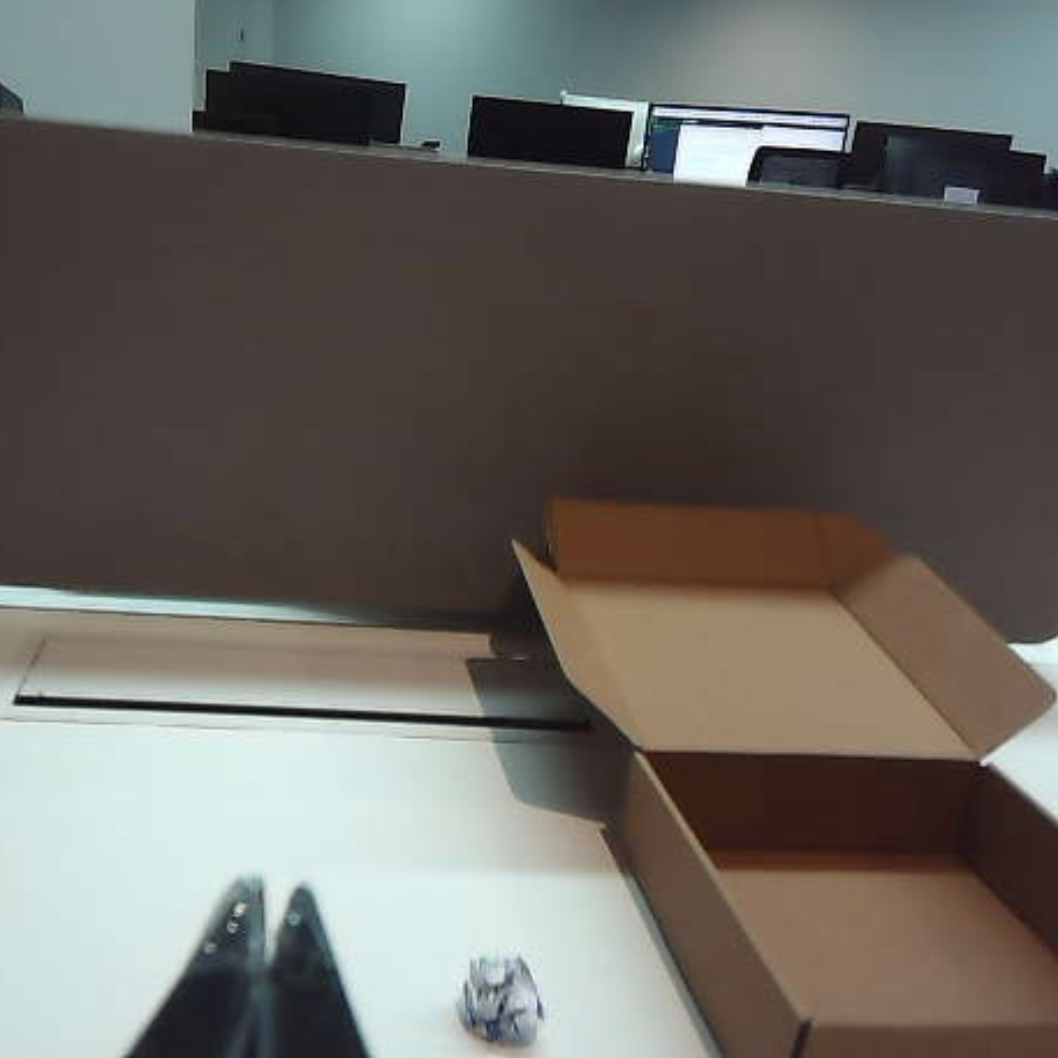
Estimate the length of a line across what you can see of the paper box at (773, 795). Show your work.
Physical span ≈ 26.3 cm
Endpoints: (621, 848), (1052, 700)
Span in pixels = √((1052 - 621)² + (848 - 700)²) = 456 px
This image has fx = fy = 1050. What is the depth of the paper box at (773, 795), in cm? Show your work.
Distance = focal length × physical span / span in pixels = 1050 × 26.3 / 456 = 60.6 cm
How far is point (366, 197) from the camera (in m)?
0.674
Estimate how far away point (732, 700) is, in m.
0.624
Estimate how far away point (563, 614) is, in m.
0.663
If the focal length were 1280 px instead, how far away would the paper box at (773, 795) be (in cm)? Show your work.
Distance = focal length × physical span / span in pixels = 1280 × 26.3 / 456 = 73.8 cm
